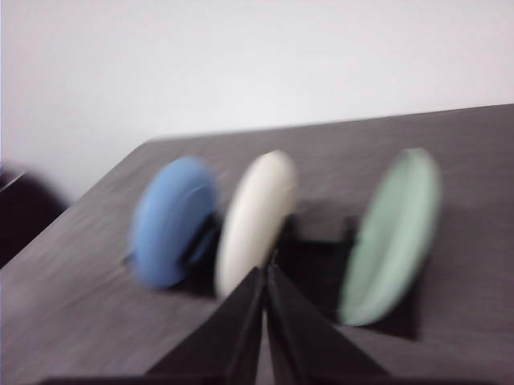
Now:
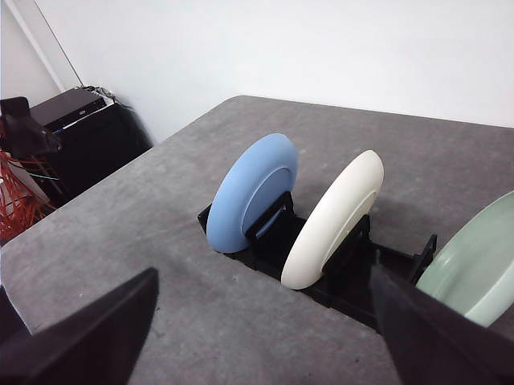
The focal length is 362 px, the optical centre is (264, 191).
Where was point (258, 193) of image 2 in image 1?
[181, 218]
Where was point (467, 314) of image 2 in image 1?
[384, 269]
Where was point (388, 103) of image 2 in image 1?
[292, 115]
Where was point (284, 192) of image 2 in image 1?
[209, 214]
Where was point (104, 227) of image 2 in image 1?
[26, 301]
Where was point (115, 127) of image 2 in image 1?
[27, 199]
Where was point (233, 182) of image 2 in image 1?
[151, 211]
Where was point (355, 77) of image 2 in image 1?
[257, 98]
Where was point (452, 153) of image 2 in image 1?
[355, 146]
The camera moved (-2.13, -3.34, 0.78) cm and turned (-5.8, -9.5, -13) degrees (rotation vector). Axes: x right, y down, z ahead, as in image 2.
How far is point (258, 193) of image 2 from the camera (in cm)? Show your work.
Same point in image 1: (181, 218)
Lens distortion: small
Corrected for the turn = (181, 218) rotated by (5.8, 9.5, 13) degrees = (242, 169)
Shift in y = 169 - 193 = -24 px
Pixels from centre = 169 - 191 = -22 px
Depth = (focal length · move down - pixels from centre · move ahead) / shift = (362 · (-3.34) - (-22) · 0.78) / (-24) = (-1209.08 - (-17.16)) / (-24) = -1191.92 / (-24) = 49.7 cm
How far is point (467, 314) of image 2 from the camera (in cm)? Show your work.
Same point in image 1: (384, 269)
Lens distortion: small
Corrected for the turn = (384, 269) rotated by (5.8, 9.5, 13) degrees = (433, 268)
Shift in y = 268 - 314 = -46 px
Pixels from centre = 268 - 191 = 77 px
Depth = (focal length · move down - pixels from centre · move ahead) / shift = (362 · (-3.34) - 77 · 0.78) / (-46) = (-1209.08 - 60.06) / (-46) = -1269.14 / (-46) = 27.6 cm
